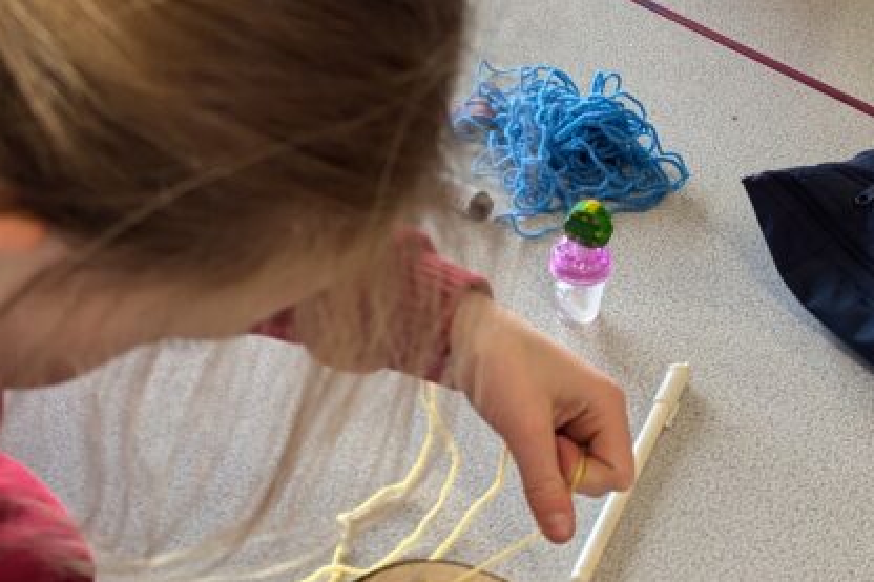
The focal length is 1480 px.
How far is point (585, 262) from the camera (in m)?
0.91
